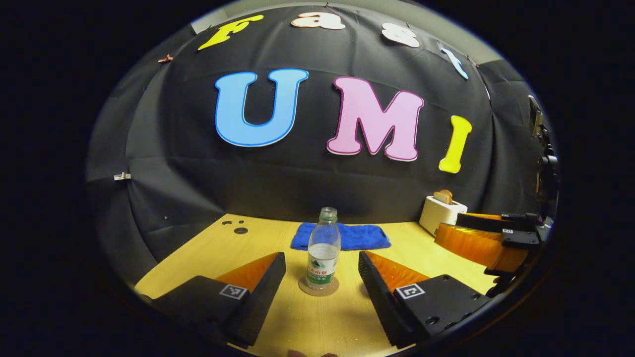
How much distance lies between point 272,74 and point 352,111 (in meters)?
0.305

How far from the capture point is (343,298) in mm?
255

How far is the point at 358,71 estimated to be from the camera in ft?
1.345

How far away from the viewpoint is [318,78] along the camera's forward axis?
0.416 meters

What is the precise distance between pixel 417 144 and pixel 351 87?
33.7 cm

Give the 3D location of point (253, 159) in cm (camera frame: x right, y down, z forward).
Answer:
(-21.5, -8.1, 49.8)

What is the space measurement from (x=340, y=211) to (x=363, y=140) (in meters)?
0.313

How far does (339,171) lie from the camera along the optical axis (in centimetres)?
52.5

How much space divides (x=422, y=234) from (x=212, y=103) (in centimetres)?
100.5

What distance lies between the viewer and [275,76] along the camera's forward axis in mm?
398

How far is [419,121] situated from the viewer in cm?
46.9

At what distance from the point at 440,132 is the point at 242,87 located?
2.529 ft

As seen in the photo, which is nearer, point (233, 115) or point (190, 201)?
point (233, 115)

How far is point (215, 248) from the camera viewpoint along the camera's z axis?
1.253ft

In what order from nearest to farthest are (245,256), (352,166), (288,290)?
1. (288,290)
2. (245,256)
3. (352,166)

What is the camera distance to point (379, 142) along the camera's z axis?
48.7cm

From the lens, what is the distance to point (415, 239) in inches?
19.71

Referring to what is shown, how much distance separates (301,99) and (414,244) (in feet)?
2.281

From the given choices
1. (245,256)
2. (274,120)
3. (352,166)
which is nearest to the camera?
(245,256)

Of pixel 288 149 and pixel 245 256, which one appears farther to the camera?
pixel 288 149

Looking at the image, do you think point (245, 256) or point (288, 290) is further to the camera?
point (245, 256)

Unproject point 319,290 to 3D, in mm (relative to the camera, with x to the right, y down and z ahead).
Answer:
(4, 280, 278)

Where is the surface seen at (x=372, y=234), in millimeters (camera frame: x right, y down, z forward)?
(201, 225, 531)
